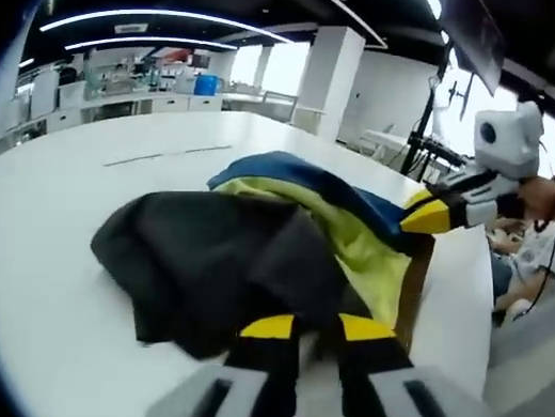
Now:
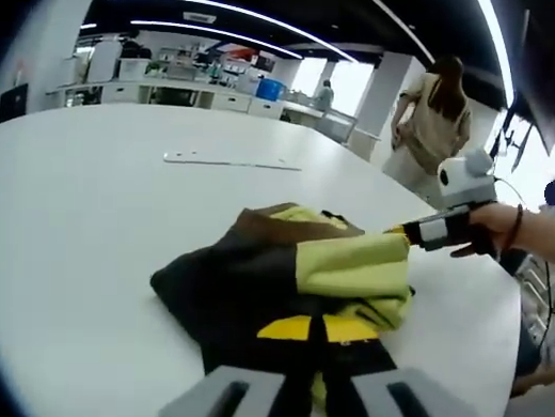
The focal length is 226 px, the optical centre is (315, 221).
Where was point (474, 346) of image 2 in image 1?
[434, 278]
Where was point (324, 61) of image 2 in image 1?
[260, 48]
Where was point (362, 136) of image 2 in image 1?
[305, 112]
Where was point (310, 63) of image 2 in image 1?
[245, 52]
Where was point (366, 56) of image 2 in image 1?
[301, 35]
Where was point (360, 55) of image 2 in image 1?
[294, 35]
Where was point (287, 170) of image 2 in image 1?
[216, 149]
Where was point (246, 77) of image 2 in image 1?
[182, 77]
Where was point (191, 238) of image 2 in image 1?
hidden
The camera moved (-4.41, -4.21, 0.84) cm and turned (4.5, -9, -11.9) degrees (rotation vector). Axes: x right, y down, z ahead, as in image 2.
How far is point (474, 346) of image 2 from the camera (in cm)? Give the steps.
Same point in image 1: (434, 278)
Lens distortion: too large to triangulate
Depth ~ 20.8 cm
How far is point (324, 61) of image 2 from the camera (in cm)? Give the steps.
Same point in image 1: (260, 48)
Lens distortion: too large to triangulate
Depth ~ 543.3 cm
